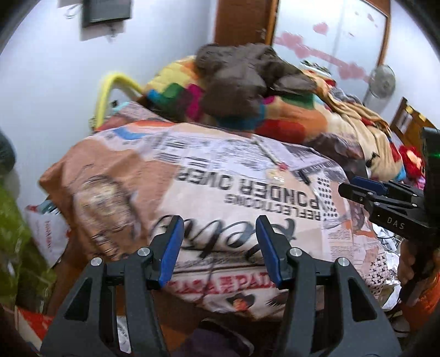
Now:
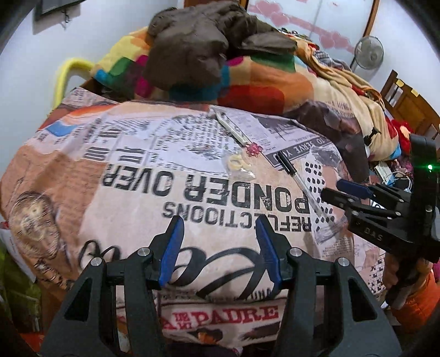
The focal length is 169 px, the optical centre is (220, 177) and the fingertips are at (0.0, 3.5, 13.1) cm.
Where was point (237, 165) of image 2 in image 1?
[273, 175]
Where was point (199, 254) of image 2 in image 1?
[249, 226]
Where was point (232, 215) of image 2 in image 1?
[270, 205]
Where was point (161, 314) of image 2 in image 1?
[211, 278]
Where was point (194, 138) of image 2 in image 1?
[243, 156]
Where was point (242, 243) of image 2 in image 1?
[276, 221]
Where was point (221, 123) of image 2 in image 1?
[260, 147]
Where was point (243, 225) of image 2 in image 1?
[276, 211]
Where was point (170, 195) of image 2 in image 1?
[230, 190]
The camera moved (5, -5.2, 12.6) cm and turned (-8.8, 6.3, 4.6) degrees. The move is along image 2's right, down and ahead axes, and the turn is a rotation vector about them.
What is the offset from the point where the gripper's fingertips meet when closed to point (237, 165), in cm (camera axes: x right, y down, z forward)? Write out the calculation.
Same point in image 1: (273, 175)
Lens distortion: small
With the camera's turn undone = (273, 175) rotated by (8.8, -6.3, -4.6) degrees = (252, 146)
Shift in y = 146 - 165 = -19 px
Pixels from centre = 146 - 177 = -31 px
Depth = (focal length * move down - pixels from centre * move ahead) / shift = (169 * (-5.2) - (-31) * 12.6) / (-19) = (-878.8 - (-390.6)) / (-19) = -488.2 / (-19) = 25.7 cm
Right of the camera = (x - centre x) * depth / focal length = (237 - 220) * 25.7 / 169 = 2.6 cm
Down from the camera = (y - centre y) * depth / focal length = (165 - 177) * 25.7 / 169 = -1.8 cm
Offset = (right, down, depth) - fingertips = (2.6, -1.8, 25.7) - (0.0, 3.5, 13.1) = (2.6, -5.3, 12.6) cm
If I closed now, would that point be between the fingertips? no
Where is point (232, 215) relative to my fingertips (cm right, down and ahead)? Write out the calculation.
Same point in image 1: (270, 205)
Lens distortion: small
With the camera's turn undone = (270, 205) rotated by (8.8, -6.3, -4.6) degrees = (251, 175)
Shift in y = 175 - 215 = -40 px
Pixels from centre = 175 - 177 = -2 px
Depth = (focal length * move down - pixels from centre * move ahead) / shift = (169 * (-5.2) - (-2) * 12.6) / (-40) = (-878.8 - (-25.2)) / (-40) = -853.6 / (-40) = 21.3 cm
Right of the camera ~ 1.5 cm
Down from the camera ~ 5.0 cm
Offset = (right, down, depth) - fingertips = (1.5, 5.0, 21.3) - (0.0, 3.5, 13.1) = (1.5, 1.5, 8.2) cm
If I closed now, would that point be between the fingertips? no
